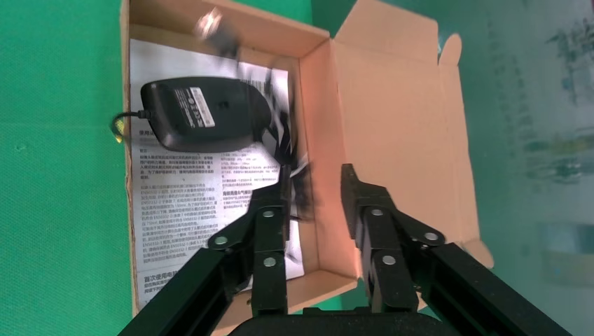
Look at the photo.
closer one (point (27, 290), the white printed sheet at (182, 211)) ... point (27, 290)
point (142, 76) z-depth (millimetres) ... 242
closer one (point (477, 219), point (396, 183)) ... point (396, 183)
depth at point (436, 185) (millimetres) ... 375
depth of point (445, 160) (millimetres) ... 393
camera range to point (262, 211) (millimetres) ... 110
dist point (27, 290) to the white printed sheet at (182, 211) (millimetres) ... 103
